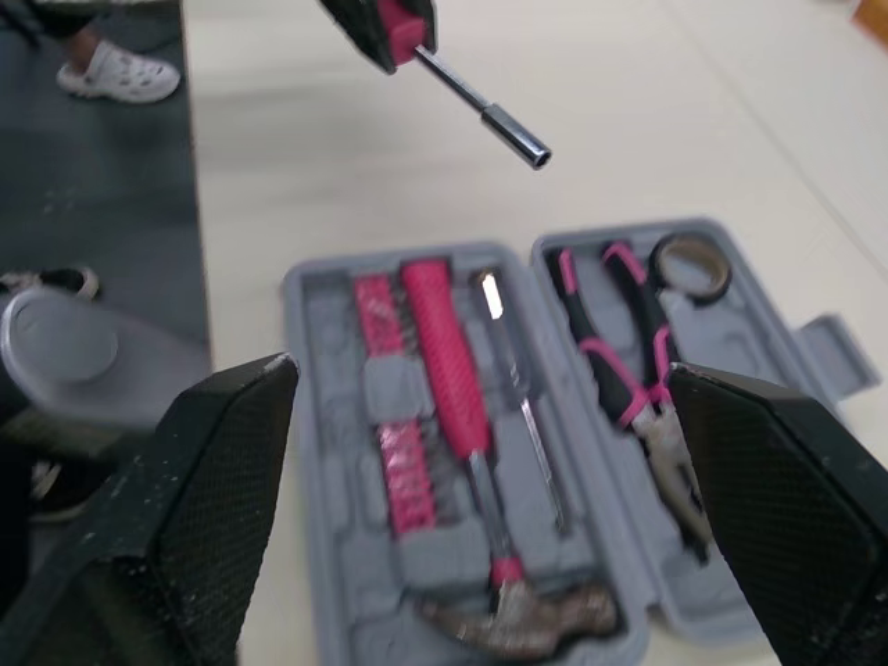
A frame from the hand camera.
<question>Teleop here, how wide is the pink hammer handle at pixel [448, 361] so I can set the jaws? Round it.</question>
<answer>0.02 m</answer>
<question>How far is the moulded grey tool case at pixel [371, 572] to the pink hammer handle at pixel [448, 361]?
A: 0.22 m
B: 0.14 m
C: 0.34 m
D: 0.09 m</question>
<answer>D</answer>
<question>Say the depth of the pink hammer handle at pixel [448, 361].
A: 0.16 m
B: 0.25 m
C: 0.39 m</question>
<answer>B</answer>
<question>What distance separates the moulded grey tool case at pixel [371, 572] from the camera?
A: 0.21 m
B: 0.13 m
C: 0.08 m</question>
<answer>A</answer>
